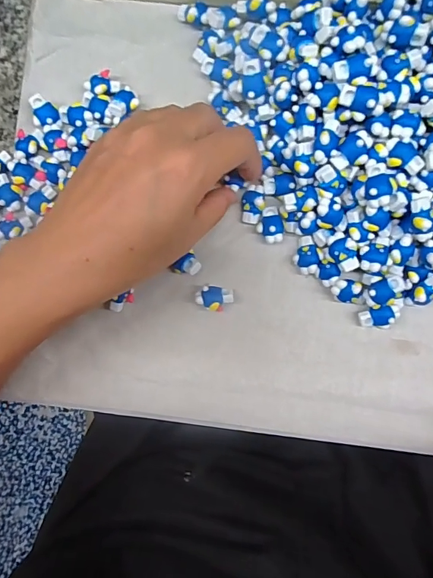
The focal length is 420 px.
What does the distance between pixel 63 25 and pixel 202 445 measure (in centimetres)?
31.3

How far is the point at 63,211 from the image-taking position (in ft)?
0.617

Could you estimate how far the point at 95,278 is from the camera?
0.182 m

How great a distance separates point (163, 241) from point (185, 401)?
0.350 feet

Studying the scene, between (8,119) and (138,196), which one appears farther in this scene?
(8,119)

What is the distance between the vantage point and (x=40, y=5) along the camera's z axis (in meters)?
0.259

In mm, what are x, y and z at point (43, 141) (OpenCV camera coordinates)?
(-105, -90, 255)

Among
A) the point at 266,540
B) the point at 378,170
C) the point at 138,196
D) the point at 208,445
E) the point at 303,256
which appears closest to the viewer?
the point at 138,196

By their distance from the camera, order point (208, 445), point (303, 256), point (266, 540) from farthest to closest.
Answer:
1. point (208, 445)
2. point (266, 540)
3. point (303, 256)

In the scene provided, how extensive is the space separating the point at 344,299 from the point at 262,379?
0.221 feet

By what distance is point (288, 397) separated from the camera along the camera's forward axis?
246 mm

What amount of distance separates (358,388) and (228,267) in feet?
0.344

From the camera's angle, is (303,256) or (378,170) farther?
(303,256)

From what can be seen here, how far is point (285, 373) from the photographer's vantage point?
0.246 m

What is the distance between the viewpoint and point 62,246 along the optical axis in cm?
18.2

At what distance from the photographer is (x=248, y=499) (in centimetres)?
31.0

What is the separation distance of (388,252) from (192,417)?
0.146m

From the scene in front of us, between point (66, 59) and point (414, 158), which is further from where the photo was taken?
point (66, 59)

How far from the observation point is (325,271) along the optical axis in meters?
0.240

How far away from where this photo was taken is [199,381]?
0.251 metres

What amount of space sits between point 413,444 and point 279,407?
0.079 meters

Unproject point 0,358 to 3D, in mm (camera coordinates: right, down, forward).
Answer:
(-99, 32, 188)

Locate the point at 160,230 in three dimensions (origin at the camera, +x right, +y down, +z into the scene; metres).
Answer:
(-0.025, -0.026, 0.186)
